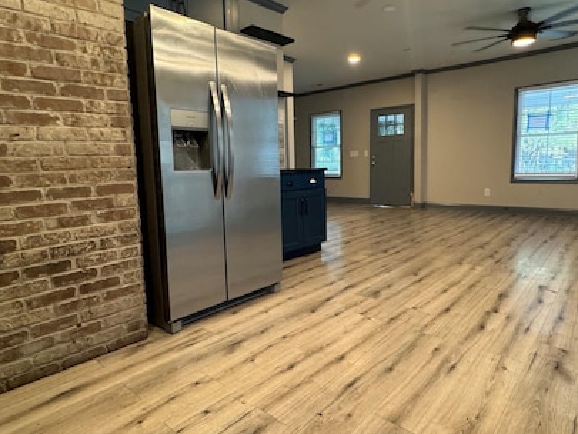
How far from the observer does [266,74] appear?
252 cm

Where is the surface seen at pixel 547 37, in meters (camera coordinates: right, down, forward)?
(3.64, -2.52, 4.75)

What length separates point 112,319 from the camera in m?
2.01

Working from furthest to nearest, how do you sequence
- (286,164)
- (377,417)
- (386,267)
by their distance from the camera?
1. (286,164)
2. (386,267)
3. (377,417)

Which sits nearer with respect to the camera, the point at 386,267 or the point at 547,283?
the point at 547,283

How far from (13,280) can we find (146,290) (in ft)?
2.32

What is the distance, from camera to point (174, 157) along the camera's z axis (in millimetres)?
2213

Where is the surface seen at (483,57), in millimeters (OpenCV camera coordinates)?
(3398, -2774, 5975)

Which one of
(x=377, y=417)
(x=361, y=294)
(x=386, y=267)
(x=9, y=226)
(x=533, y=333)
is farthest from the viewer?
(x=386, y=267)

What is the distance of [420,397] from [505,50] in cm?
618

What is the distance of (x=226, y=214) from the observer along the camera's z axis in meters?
2.37

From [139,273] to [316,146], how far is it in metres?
7.34

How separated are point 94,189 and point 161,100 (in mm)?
593

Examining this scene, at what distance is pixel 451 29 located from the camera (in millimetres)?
4766

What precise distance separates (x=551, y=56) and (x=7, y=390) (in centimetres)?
745

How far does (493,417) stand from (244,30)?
12.3ft

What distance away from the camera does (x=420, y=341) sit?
1933 mm

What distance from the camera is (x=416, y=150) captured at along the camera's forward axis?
279 inches

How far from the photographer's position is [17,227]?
1.68 meters

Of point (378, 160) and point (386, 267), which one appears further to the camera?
point (378, 160)

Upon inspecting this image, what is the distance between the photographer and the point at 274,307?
2507mm

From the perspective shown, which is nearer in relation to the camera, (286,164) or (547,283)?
(547,283)

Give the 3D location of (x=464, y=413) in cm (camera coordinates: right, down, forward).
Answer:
(69, 77, 138)
